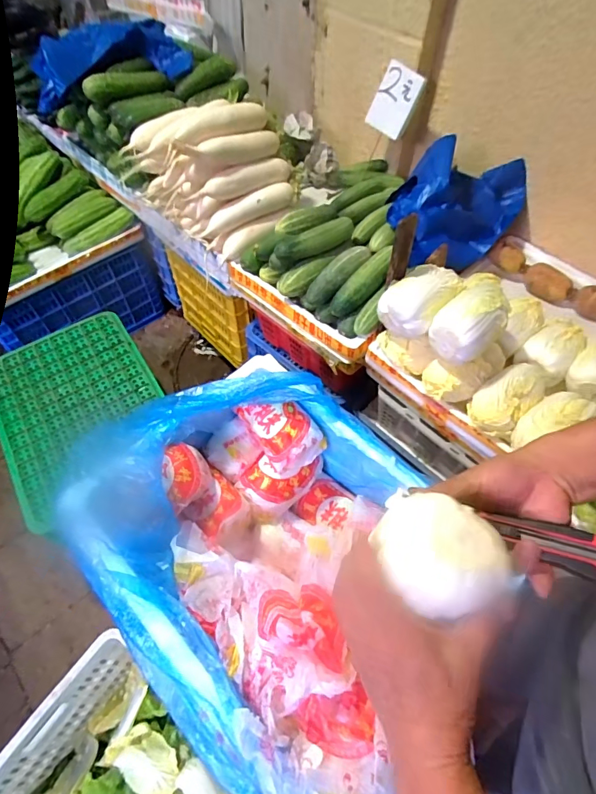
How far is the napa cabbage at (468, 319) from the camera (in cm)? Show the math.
Edges: (503, 290), (437, 357)
Real size ~ 16.9 cm
Size in the image = sqrt((503 - 437)**2 + (357 - 290)**2) = 94 px
Focal length ~ 420 px
Depth = focal length * real size / size in the image = 420 * 16.9 / 94 = 75.5 cm
